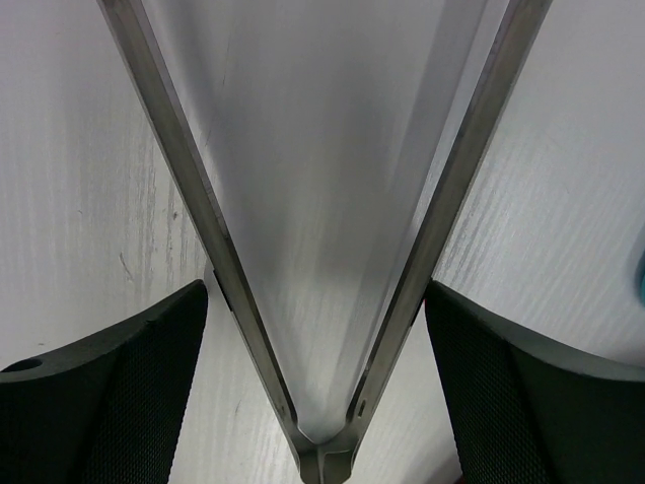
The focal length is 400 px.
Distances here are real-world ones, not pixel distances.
d(the spot at pixel (540, 76), the spot at pixel (520, 385)): 98 mm
range to the spot at pixel (422, 230): 146 mm
the spot at pixel (240, 110) depth from viewpoint: 128 mm
sensor-to-spot at pixel (540, 76) distance: 125 mm
the spot at pixel (457, 151) → the spot at pixel (240, 110) length: 73 mm
depth at the spot at pixel (457, 151): 134 mm
